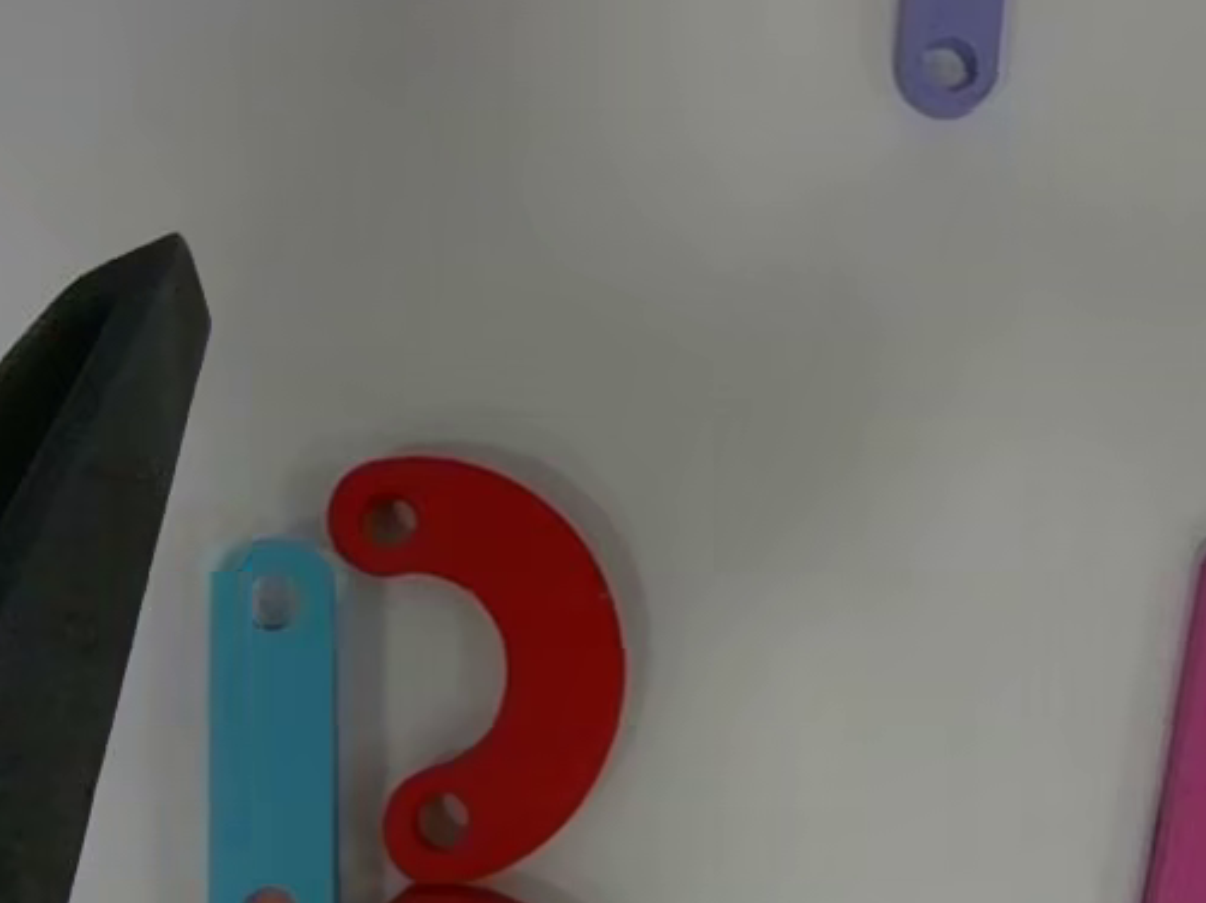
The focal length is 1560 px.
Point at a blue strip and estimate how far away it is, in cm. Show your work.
Location: (270, 584)
Endpoints: (210, 863), (335, 863)
Size in the image = 335 - 210 = 125 px
Actual size ≈ 2.0 cm
Distance = focal length * actual size / size in the image = 1560 * 2.0 / 125 = 25.0 cm
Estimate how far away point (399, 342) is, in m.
0.274
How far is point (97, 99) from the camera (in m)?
0.276
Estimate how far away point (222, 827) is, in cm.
24.9
